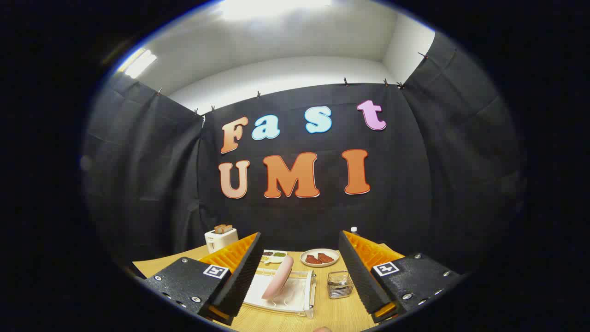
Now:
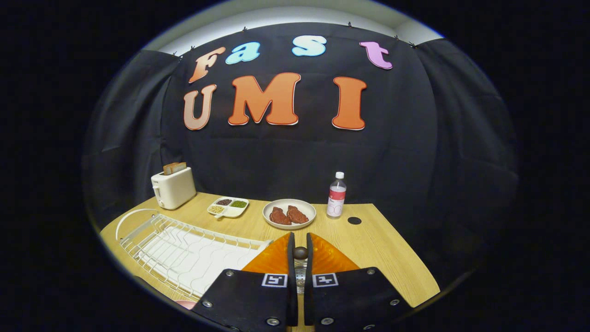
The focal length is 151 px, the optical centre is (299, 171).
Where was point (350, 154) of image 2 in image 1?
[361, 212]
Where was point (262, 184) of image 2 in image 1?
[296, 241]
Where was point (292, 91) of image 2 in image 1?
[312, 169]
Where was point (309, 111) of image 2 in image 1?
[327, 184]
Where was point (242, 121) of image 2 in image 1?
[275, 195]
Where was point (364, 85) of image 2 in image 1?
[365, 153]
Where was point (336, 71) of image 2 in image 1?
[342, 144]
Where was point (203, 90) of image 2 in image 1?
[237, 164]
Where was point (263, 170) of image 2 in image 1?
[296, 230]
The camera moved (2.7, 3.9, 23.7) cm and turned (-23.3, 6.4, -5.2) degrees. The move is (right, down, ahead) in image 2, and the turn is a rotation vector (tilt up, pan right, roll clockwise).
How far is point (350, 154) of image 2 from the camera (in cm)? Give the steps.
Same point in image 1: (361, 212)
Lens distortion: too large to triangulate
Estimated depth ≈ 64.5 cm
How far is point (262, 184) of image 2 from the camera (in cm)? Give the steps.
Same point in image 1: (296, 241)
Lens distortion: too large to triangulate
Estimated depth ≈ 71.0 cm
